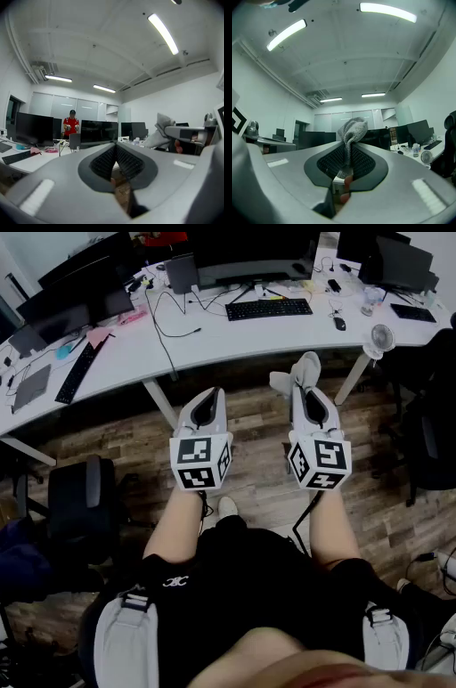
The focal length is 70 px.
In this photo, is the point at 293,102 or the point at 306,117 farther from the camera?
the point at 306,117

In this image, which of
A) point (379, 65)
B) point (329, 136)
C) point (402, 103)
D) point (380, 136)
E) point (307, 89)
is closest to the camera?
point (380, 136)

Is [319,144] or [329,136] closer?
[319,144]

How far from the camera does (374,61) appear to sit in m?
1.996

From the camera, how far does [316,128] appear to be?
12.524 feet

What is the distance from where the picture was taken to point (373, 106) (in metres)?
3.531

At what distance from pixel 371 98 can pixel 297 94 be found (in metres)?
3.937

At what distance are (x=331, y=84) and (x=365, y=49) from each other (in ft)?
7.277

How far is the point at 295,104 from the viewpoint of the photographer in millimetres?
2976

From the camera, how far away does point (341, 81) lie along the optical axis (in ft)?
10.203

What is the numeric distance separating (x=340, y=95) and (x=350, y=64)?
7.073 feet

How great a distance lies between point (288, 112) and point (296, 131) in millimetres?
1327

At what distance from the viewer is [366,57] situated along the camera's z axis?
5.421 ft

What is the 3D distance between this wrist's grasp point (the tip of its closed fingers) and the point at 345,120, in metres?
3.531

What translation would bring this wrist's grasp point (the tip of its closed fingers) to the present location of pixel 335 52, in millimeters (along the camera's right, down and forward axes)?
(-292, -1942, 1562)

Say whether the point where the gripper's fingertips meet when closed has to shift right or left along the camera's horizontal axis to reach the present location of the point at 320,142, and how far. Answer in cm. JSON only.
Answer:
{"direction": "left", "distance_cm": 38.0}

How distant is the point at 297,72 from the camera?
6.862 feet

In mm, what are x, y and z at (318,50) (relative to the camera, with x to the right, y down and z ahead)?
(-832, -1911, 1560)

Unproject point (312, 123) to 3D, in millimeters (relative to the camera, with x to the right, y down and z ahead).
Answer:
(-1999, 708, 3959)

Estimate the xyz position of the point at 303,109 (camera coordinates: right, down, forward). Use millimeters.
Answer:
(-2354, -147, 3501)

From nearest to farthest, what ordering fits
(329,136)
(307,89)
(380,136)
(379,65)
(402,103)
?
(380,136)
(329,136)
(379,65)
(402,103)
(307,89)

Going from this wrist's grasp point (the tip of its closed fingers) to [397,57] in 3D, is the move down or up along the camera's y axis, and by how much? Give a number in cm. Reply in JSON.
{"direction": "up", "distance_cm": 186.8}

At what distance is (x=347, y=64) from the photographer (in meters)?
2.225

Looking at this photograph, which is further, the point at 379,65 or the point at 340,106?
the point at 340,106

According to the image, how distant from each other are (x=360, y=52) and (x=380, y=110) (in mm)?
2962

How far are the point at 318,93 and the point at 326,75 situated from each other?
1.558 meters

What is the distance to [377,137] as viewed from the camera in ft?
2.776
